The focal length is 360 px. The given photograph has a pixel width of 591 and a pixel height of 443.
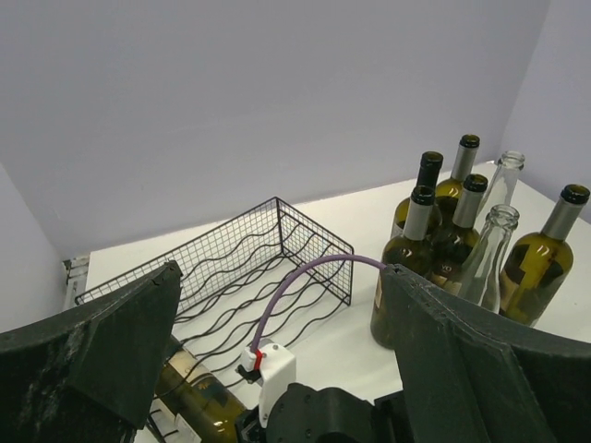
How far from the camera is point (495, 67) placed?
886mm

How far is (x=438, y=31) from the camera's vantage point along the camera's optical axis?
0.78 metres

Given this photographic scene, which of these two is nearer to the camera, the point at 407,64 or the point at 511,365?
the point at 511,365

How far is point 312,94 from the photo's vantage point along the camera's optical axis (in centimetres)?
77.4

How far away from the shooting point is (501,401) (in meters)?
0.06

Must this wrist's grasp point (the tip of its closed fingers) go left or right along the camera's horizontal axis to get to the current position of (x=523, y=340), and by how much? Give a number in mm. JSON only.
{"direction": "right", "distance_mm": 50}

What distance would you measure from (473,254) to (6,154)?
2.598ft

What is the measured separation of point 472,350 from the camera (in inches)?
2.94

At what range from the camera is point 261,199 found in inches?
35.15

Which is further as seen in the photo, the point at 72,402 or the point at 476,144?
the point at 476,144

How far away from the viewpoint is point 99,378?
0.09m

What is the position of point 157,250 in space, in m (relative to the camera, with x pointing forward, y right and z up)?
(0.813, -0.316, -0.055)

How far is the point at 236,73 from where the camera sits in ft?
2.29

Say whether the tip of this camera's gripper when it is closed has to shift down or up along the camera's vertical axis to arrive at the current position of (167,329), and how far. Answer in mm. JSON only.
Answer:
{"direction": "down", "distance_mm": 20}

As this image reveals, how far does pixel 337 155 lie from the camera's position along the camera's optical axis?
888mm

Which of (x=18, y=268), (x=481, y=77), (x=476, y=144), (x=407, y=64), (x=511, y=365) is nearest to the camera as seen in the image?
(x=511, y=365)

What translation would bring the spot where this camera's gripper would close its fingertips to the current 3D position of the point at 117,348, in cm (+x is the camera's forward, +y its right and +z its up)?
(-5.3, -4.2, -1.4)

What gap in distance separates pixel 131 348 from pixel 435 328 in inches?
3.38

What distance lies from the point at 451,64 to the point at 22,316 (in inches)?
39.45

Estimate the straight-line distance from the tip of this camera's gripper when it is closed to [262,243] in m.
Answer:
0.67

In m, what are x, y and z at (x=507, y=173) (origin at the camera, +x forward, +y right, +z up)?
(0.491, 0.287, 0.071)

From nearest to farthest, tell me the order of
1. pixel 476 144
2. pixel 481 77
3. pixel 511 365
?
pixel 511 365, pixel 476 144, pixel 481 77

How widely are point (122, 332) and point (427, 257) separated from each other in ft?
1.46

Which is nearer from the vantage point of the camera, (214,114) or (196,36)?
(196,36)

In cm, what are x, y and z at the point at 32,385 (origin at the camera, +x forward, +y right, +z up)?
(6.6, -4.9, -2.9)

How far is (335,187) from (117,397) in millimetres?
875

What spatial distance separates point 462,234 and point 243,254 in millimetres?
452
